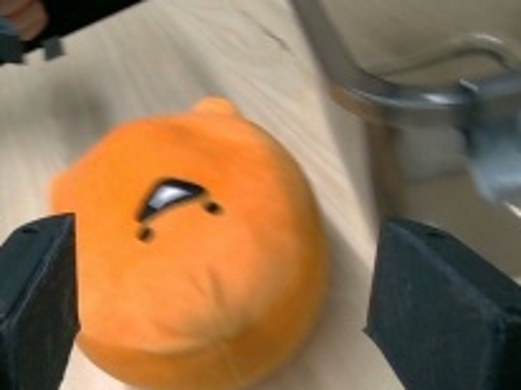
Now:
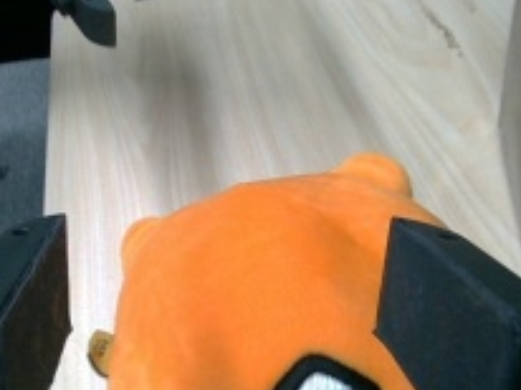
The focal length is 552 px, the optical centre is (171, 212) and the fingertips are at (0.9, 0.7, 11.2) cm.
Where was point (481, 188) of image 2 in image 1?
[315, 135]
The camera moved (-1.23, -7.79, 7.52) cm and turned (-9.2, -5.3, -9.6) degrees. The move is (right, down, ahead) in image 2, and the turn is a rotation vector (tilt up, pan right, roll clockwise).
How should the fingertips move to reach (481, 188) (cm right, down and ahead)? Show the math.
Match in image 1: (315, 135)
Lens distortion: small
With the camera's turn undone = (315, 135) rotated by (9.2, 5.3, 9.6) degrees = (396, 70)
Shift in y = 70 − 188 = -118 px
Pixels from centre = 70 − 212 = -142 px
Depth = (focal length × move down − pixels from centre × move ahead) / shift = (552 × (-7.79) − (-142) × 7.52) / (-118) = (-4300.08 − (-1067.84)) / (-118) = -3232.24 / (-118) = 27.4 cm
Right of the camera = (x − centre x) × depth / focal length = (481 − 171) × 27.4 / 552 = 15.4 cm
Down from the camera = (y − centre y) × depth / focal length = (188 − 212) × 27.4 / 552 = -1.2 cm
From the fingertips = (right, down, depth) − fingertips = (15.4, -1.2, 27.4) − (0.9, 0.7, 11.2) = (14.5, -1.9, 16.2) cm
If I closed now, would that point be between the fingertips? no
